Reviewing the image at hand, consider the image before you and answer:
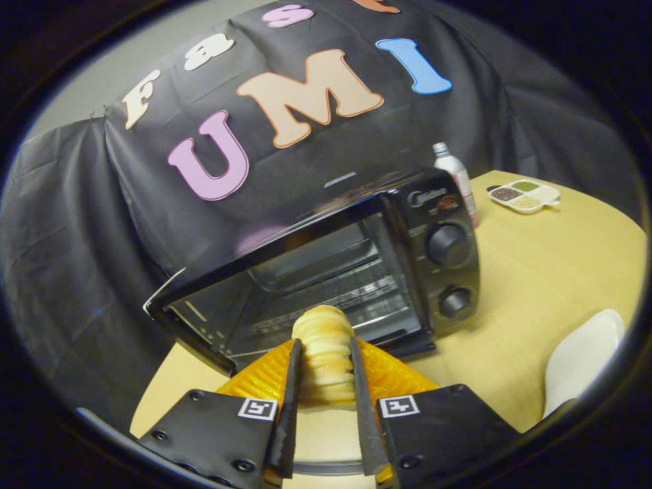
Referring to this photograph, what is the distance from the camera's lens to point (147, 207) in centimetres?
68.2

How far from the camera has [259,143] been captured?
1.869 feet

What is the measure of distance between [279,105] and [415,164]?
44.1cm

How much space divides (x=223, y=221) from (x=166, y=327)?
58.0cm

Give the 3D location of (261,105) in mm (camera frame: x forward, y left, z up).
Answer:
(504, 185, 464)

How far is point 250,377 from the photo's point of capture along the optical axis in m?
0.084

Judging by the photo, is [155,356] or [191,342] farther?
[155,356]

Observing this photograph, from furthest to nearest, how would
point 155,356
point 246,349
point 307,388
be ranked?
1. point 155,356
2. point 246,349
3. point 307,388

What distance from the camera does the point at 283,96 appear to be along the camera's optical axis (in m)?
0.488

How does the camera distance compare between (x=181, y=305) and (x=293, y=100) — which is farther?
(x=293, y=100)

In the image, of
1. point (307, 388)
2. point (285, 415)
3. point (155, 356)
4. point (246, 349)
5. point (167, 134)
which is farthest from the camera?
point (155, 356)

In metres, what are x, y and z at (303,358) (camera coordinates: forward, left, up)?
(0.111, 0.013, -0.074)

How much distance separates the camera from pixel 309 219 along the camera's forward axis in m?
0.157

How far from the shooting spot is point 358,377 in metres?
0.084

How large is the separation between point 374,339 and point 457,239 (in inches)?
6.39

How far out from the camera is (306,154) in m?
0.583

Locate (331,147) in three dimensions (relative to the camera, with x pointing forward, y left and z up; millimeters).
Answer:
(572, -16, 313)

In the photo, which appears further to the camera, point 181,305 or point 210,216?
point 210,216

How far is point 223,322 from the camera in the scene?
0.860ft

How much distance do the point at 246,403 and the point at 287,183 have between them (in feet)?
2.100

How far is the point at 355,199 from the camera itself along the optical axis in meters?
0.155

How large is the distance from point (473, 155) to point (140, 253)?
4.481 ft

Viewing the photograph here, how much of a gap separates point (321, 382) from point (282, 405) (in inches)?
1.33
